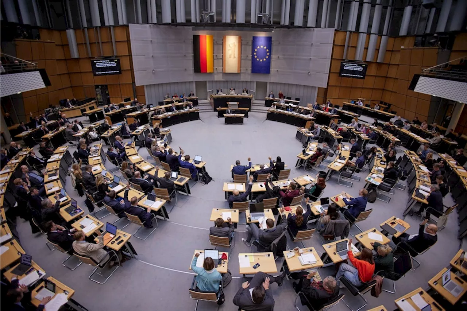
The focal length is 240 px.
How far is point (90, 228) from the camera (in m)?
6.445
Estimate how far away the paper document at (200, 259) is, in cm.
539.8
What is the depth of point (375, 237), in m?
6.297
